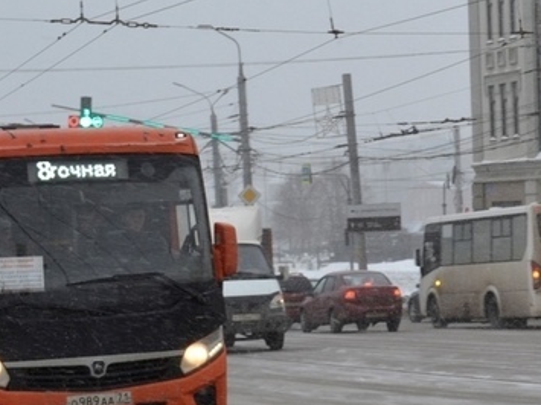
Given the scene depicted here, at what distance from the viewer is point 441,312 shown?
51013mm

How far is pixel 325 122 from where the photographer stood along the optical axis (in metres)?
78.4

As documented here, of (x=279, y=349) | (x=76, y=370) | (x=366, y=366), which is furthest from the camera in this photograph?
(x=279, y=349)

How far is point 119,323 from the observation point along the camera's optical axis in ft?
44.6

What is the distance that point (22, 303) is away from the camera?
13428 millimetres

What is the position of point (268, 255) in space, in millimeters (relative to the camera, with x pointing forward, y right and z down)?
(42649, -33, 1143)

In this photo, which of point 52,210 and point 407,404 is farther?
point 407,404

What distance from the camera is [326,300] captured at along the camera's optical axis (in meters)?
49.2

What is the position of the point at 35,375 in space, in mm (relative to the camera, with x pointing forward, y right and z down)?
(13421, -1605, 1183)

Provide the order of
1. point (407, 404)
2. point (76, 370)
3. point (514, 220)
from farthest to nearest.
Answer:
point (514, 220) → point (407, 404) → point (76, 370)

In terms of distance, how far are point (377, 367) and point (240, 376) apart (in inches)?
86.9

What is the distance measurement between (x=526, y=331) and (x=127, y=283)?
104 ft

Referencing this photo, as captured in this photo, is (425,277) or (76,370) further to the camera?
(425,277)

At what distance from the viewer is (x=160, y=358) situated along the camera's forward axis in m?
13.7

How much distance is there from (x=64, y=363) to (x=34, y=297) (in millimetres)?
496

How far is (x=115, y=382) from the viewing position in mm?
13555

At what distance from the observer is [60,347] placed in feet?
44.1

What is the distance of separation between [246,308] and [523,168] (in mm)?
33073

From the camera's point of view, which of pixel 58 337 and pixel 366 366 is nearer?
pixel 58 337

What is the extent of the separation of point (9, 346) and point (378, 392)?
10.8m

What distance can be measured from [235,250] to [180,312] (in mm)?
815

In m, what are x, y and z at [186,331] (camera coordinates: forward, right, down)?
(13.81, -0.59, 0.91)

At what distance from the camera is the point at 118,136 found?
1416 cm
